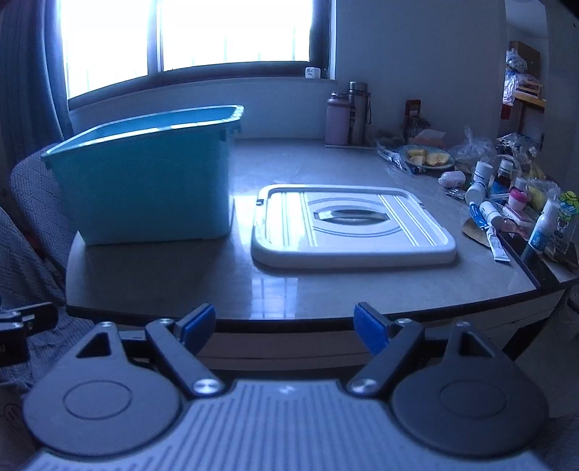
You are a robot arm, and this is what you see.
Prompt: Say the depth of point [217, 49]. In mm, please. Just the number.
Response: 917

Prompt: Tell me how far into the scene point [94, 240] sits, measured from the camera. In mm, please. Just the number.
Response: 366

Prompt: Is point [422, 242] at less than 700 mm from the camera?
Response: Yes.

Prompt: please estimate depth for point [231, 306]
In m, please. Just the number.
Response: 0.292

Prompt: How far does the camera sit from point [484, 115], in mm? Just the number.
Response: 881

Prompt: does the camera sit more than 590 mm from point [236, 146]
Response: Yes.

